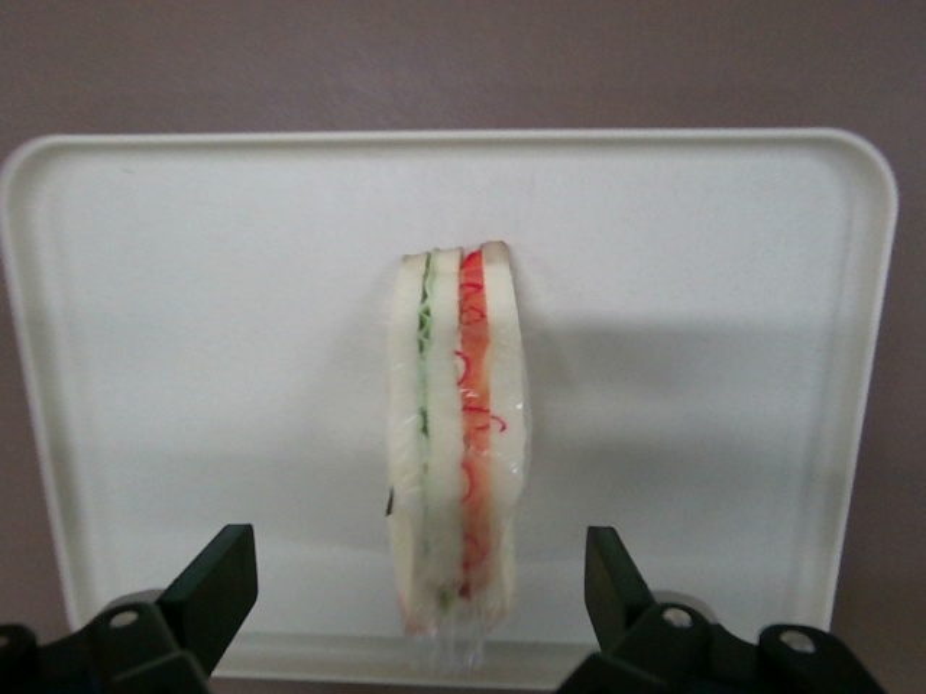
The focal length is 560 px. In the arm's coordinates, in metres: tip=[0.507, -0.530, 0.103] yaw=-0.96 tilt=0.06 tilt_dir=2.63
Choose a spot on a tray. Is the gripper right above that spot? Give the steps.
Tray: pixel (175, 318)
Spot straight below the gripper: (433, 498)
Offset right in the image ≈ -0.128 m
Offset up in the image ≈ 0.051 m
Image right, in the arm's axes = (cos(yaw), sin(yaw)) = (cos(-0.96), sin(-0.96)) = (0.574, -0.819)
Image up, in the arm's axes = (-sin(yaw), cos(yaw)) = (0.819, 0.574)
Move = offset right × image right + offset up × image up = -0.128 × (0.574, -0.819) + 0.051 × (0.819, 0.574) = (-0.032, 0.134) m
Goal = tip + move = (0.507, -0.530) + (-0.032, 0.134) = (0.475, -0.396) m
Length of the move = √((-0.032)² + 0.134²) = 0.138 m
Lined up (within 0.02 m)? 0.138 ≥ 0.02, so no
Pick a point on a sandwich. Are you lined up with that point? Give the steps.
Sandwich: pixel (459, 450)
Spot straight below the gripper: (433, 498)
Offset right in the image ≈ 0.009 m
Offset up in the image ≈ 0.016 m
Image right, in the arm's axes = (cos(yaw), sin(yaw)) = (cos(-0.96), sin(-0.96)) = (0.574, -0.819)
Image up, in the arm's axes = (-sin(yaw), cos(yaw)) = (0.819, 0.574)
Move = offset right × image right + offset up × image up = 0.009 × (0.574, -0.819) + 0.016 × (0.819, 0.574) = (0.018, 0.002) m
Goal = tip + move = (0.507, -0.530) + (0.018, 0.002) = (0.525, -0.528) m
Length of the move = √(0.018² + 0.002²) = 0.018 m
Lined up (within 0.02 m)? 0.018 < 0.02, so yes
